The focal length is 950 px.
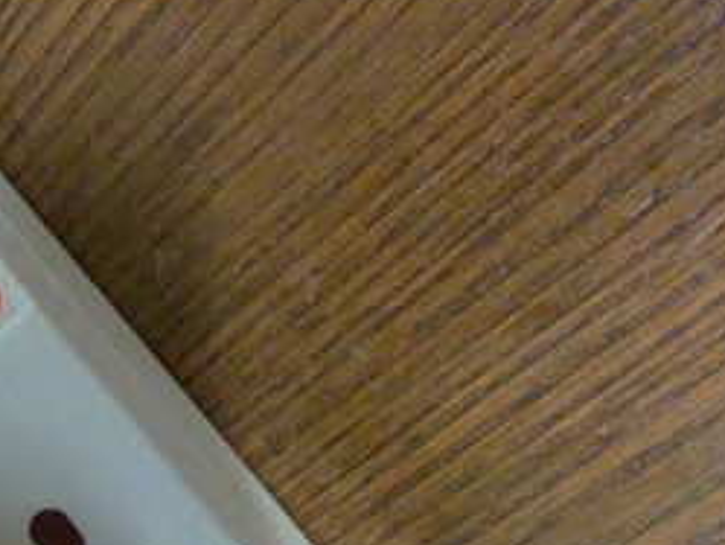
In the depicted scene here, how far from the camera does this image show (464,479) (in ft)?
0.37

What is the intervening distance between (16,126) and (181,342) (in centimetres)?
3.5

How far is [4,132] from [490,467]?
2.89 inches

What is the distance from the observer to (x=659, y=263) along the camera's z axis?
0.11 m

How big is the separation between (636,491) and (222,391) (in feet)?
0.16

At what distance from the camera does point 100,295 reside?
11.4cm

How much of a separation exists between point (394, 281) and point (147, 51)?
0.133 ft

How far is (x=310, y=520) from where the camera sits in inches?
4.60

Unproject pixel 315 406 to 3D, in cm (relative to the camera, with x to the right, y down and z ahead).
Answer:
(-0.6, 1.6, 11.5)

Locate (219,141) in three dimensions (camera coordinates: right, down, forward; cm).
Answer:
(-1.7, -1.6, 11.4)

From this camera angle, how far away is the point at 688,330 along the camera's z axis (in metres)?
0.11

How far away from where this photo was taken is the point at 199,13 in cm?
11.3

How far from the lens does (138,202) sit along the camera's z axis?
11.6cm

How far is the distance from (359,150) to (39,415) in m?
0.05

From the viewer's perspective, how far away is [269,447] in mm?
117

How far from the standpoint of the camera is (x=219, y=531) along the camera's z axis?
0.321ft

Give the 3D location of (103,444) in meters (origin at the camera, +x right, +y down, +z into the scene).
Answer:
(-0.027, 0.018, 0.097)
